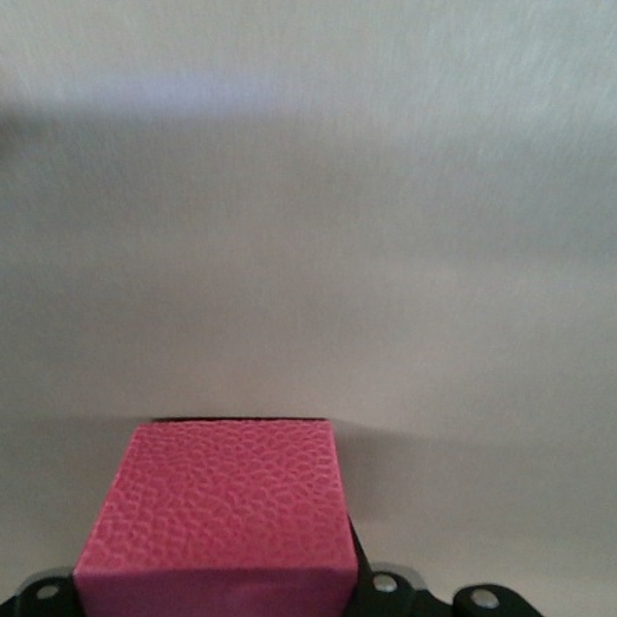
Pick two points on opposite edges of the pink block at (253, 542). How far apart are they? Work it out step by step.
Real span ~ 5.8 cm
Endpoints: (88, 542), (351, 542)
Span in the image = 351 - 88 = 263 px
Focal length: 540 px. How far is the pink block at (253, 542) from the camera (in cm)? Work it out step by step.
Distance from the camera = focal length * real span / span in the image = 540 * 5.8 / 263 = 11.9 cm
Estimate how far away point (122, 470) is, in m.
0.145
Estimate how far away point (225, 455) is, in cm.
15.1
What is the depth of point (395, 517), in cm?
17.5
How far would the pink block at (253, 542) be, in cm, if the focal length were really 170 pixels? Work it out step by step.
Distance from the camera = focal length * real span / span in the image = 170 * 5.8 / 263 = 3.7 cm
